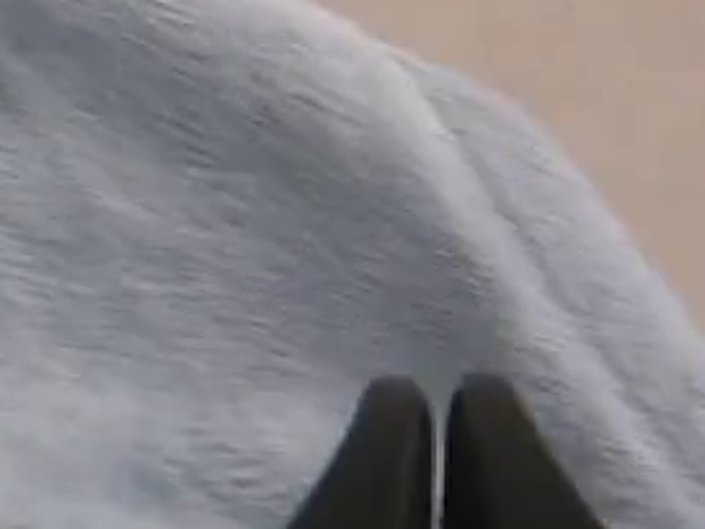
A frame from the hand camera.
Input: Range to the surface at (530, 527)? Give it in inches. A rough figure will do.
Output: 4
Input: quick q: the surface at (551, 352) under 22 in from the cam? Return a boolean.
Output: true
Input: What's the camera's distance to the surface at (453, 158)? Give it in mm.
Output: 263
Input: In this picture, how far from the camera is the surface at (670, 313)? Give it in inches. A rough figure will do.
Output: 10
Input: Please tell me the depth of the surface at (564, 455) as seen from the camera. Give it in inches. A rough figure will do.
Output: 10
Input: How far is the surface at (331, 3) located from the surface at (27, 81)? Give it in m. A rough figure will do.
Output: 0.07
